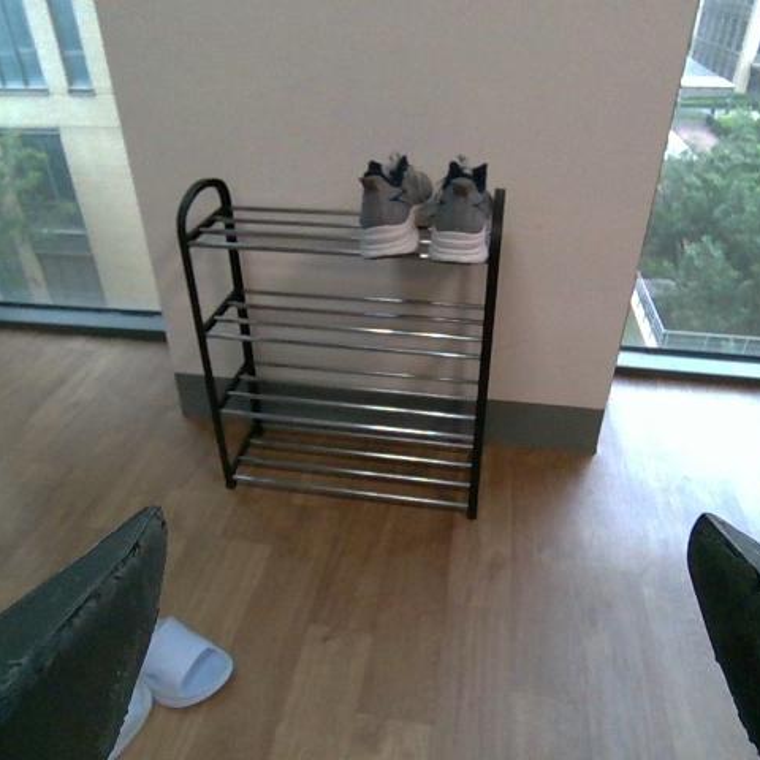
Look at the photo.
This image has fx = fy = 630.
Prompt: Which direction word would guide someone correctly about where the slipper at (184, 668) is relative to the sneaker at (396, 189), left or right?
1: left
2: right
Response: 1

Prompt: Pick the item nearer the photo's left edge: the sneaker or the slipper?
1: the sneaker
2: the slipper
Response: 2

